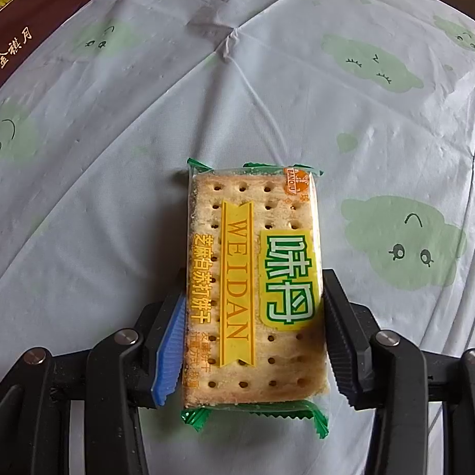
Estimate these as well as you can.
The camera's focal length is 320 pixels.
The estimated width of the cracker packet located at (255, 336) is 4.5 centimetres.
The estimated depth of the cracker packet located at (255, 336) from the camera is 9.5 centimetres.
